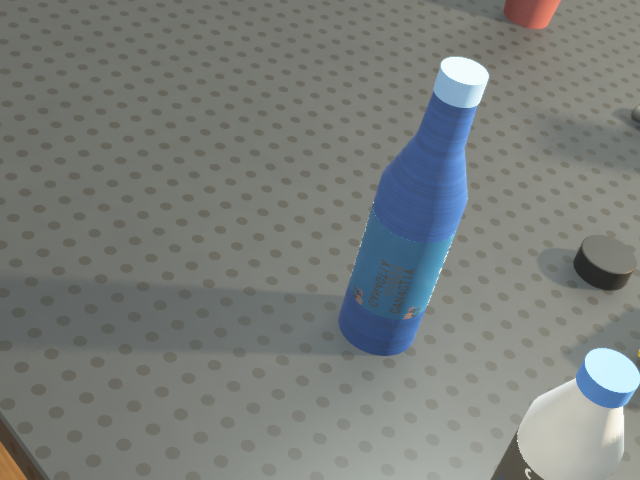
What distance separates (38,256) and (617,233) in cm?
50.8

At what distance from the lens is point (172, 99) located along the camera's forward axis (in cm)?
91.9

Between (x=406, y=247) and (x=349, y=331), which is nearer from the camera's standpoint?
(x=406, y=247)

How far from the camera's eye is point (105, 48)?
959 mm

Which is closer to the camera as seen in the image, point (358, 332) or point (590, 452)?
point (590, 452)

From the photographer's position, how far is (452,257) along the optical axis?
831mm

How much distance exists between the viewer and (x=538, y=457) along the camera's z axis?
0.543m

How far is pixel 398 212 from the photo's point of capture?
2.124 feet

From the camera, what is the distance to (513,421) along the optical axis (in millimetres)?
711

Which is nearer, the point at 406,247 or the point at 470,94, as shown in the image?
the point at 470,94

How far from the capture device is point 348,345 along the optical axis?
734 mm

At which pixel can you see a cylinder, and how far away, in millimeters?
[604, 262], 832 millimeters

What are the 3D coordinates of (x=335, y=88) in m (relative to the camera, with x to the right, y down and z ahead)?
(0.015, -0.151, 0.987)

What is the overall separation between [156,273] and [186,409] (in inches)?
5.07

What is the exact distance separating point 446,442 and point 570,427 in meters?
0.167

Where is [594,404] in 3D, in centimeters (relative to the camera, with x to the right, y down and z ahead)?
(14.4, 8.6, 52.1)

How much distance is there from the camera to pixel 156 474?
2.037ft

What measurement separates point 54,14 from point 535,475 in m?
0.681
